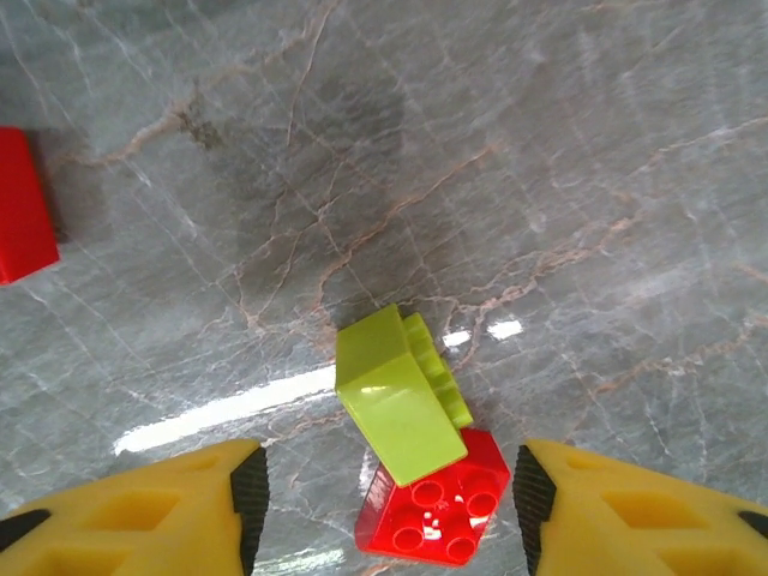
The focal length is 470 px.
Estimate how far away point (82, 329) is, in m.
0.125
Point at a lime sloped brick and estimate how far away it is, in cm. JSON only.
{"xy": [396, 402], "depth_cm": 10.5}
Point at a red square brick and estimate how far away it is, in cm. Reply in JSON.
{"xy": [438, 511], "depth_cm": 13.1}
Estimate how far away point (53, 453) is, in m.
0.136
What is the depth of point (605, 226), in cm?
13.0
